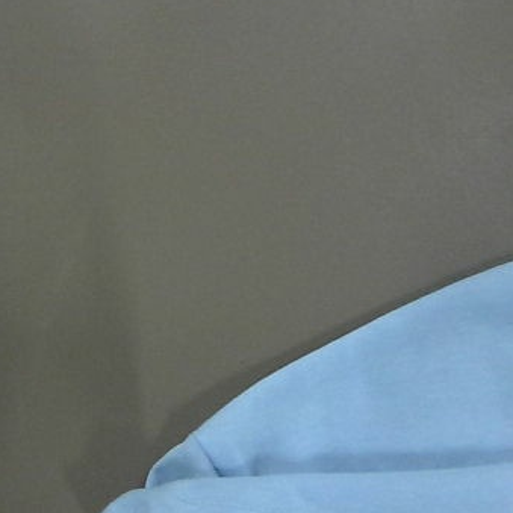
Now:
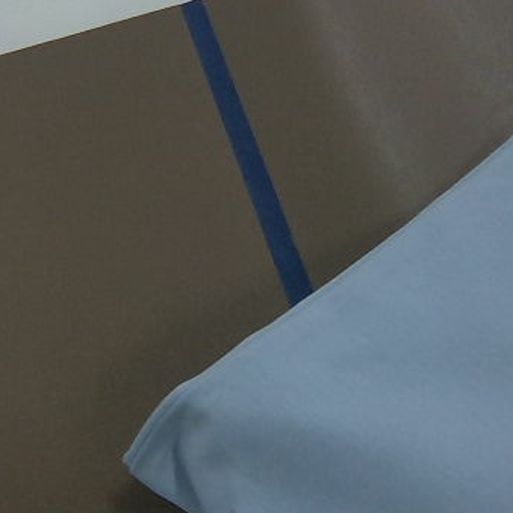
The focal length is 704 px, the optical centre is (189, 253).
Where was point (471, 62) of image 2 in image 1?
out of view
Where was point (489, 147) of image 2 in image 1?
out of view
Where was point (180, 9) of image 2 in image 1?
out of view
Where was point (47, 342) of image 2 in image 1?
out of view
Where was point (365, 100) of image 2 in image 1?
out of view
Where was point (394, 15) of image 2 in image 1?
out of view
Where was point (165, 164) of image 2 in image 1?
out of view
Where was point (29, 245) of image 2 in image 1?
out of view
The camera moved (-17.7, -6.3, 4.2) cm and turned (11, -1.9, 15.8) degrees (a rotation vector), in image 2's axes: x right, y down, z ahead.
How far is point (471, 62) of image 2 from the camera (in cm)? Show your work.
In image 1: out of view, so can't triangulate
Estimated depth ≈ 29.6 cm
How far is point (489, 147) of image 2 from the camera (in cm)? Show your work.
In image 1: out of view, so can't triangulate
Estimated depth ≈ 28.0 cm
